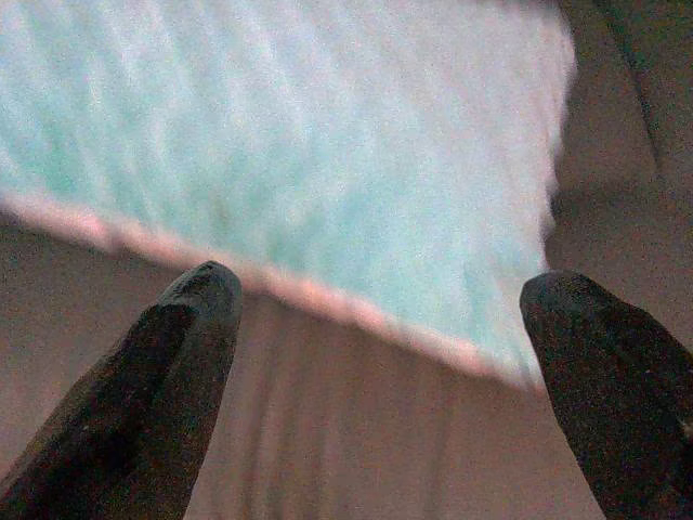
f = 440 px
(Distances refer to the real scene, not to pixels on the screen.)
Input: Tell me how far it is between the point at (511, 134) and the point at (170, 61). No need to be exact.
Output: About 15 cm, straight-line.
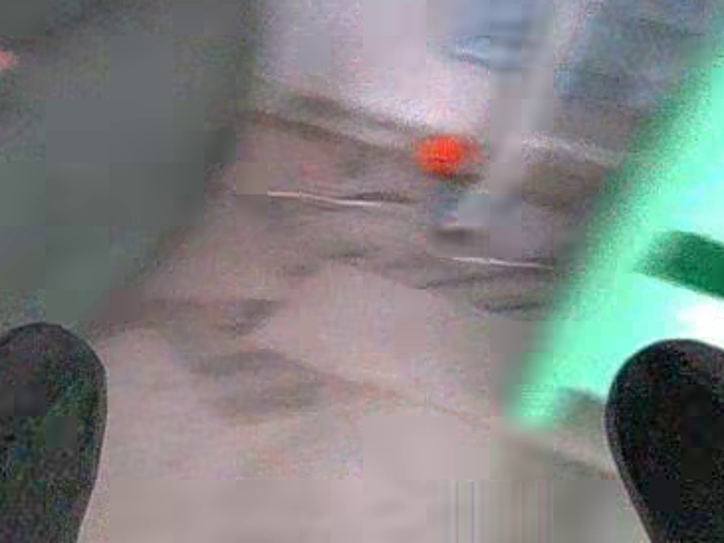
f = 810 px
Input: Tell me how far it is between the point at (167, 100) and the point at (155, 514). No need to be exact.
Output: About 48 cm, straight-line.
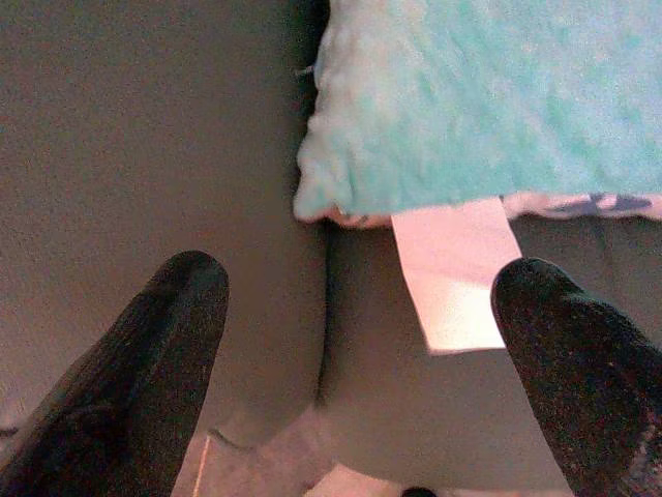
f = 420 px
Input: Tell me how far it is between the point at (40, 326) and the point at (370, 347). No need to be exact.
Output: About 14 cm, straight-line.
